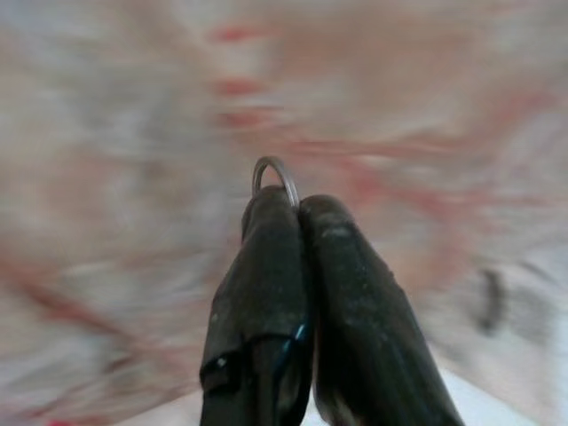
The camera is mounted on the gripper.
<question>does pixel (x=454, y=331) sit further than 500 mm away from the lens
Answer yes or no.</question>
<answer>yes</answer>
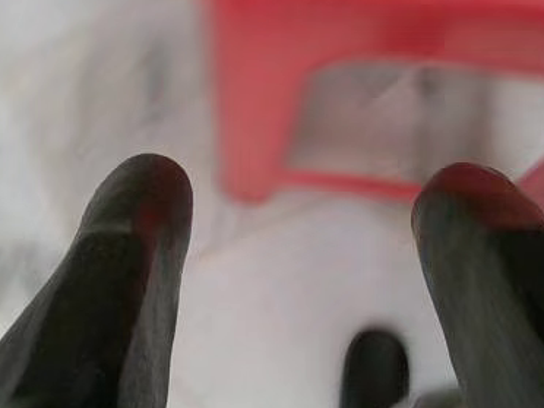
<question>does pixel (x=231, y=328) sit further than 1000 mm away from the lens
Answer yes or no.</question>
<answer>no</answer>
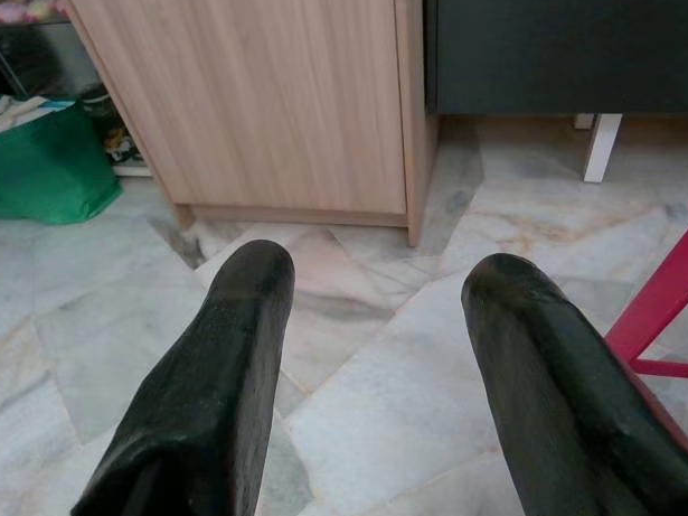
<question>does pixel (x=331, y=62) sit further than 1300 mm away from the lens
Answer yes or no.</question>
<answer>no</answer>
